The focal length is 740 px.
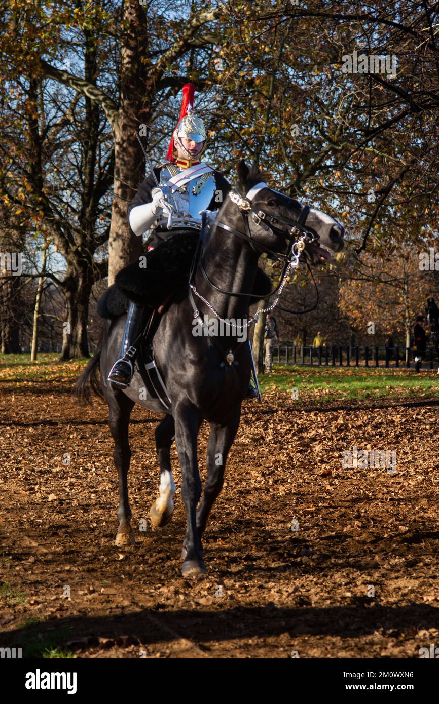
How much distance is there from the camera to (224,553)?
6453 millimetres

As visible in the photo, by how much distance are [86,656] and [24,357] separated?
3735cm

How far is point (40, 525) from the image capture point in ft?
25.1

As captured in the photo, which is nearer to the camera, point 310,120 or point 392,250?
point 310,120

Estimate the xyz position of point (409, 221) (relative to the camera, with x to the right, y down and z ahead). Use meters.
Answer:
(4.54, -3.13, 17.80)

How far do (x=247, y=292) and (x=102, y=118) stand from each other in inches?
864

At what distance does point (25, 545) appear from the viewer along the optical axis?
22.5 feet

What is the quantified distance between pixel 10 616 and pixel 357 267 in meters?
16.6

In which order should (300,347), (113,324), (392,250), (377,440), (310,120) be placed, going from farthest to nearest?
(300,347), (392,250), (310,120), (377,440), (113,324)

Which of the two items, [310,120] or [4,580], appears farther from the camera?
[310,120]

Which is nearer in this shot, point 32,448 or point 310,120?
point 32,448

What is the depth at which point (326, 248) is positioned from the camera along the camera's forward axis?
5121 millimetres

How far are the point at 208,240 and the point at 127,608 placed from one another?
2836 mm

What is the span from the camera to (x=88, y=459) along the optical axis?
11.6 metres

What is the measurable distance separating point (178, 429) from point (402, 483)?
4.77m

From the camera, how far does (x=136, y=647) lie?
13.8 ft

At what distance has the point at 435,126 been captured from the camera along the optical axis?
32.9 feet

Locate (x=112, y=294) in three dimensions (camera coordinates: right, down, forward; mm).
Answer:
(-1073, -584, 7484)

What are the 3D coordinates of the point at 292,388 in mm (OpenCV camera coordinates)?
(1875, 934, 19188)

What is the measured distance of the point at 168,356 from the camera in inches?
239

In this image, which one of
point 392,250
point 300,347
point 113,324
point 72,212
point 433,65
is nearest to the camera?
point 113,324

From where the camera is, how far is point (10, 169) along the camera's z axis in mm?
23812
